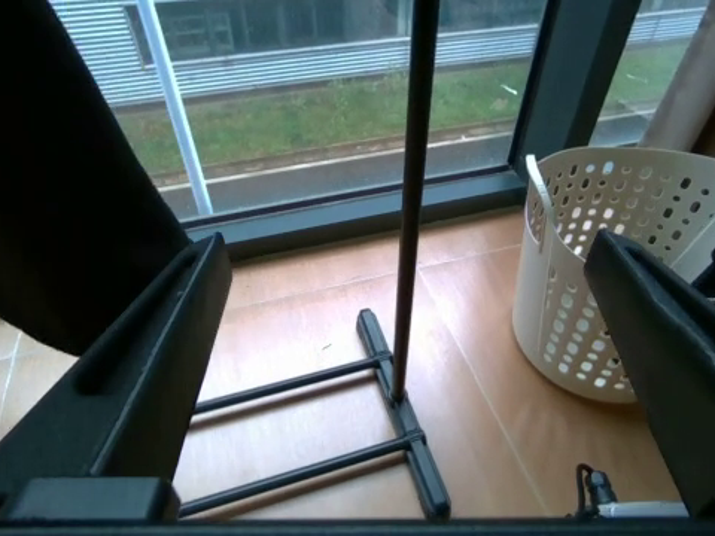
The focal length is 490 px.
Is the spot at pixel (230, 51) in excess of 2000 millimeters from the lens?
Nope.
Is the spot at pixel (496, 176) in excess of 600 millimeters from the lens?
Yep.
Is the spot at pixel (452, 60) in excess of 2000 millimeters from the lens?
Nope.
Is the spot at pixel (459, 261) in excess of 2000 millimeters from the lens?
Nope.
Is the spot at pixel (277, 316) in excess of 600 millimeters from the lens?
Yep.
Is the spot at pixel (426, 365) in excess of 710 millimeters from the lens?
Yep.
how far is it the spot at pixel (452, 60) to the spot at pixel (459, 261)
Estimated: 448 millimeters.
